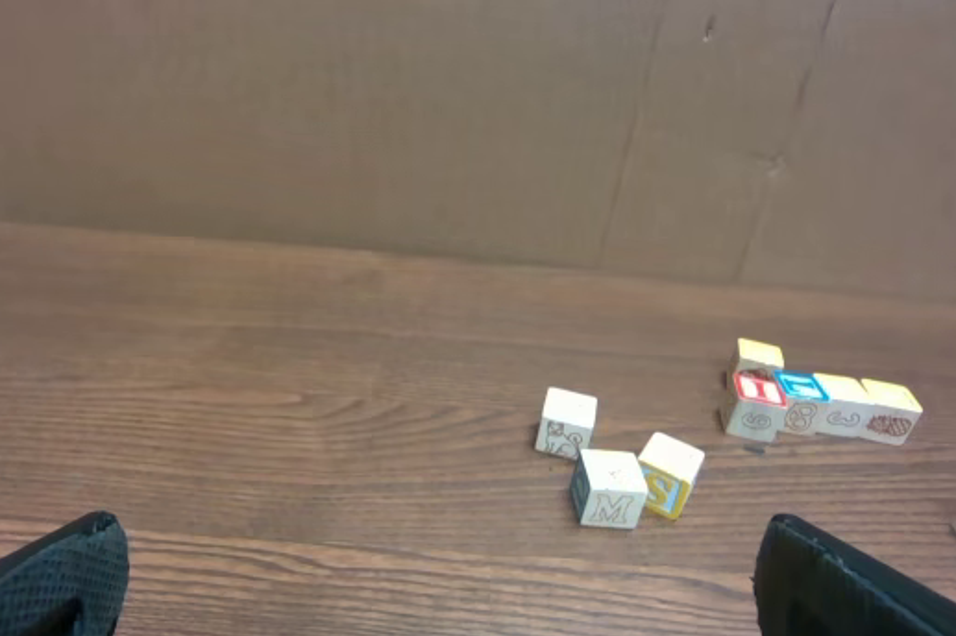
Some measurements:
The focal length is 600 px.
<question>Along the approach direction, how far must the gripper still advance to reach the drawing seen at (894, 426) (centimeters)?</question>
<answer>approximately 26 cm</answer>
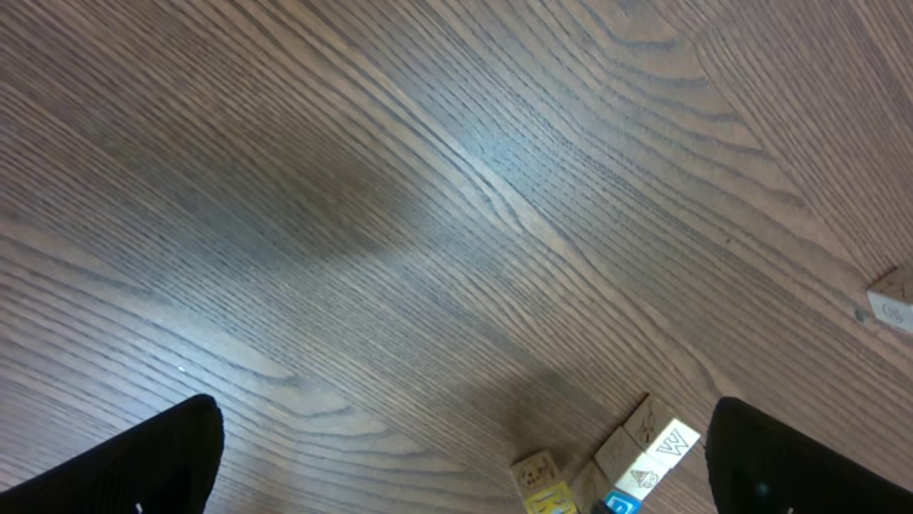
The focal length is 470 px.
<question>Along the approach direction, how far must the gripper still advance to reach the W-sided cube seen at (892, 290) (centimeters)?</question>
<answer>approximately 21 cm</answer>
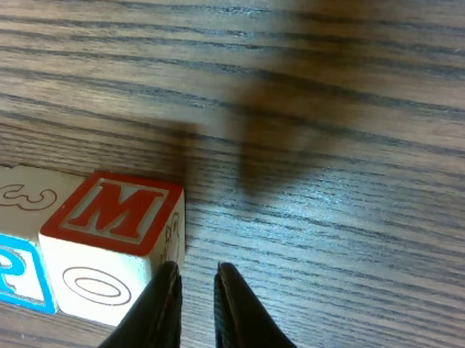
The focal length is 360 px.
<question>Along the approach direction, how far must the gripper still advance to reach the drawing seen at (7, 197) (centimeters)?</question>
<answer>approximately 2 cm</answer>
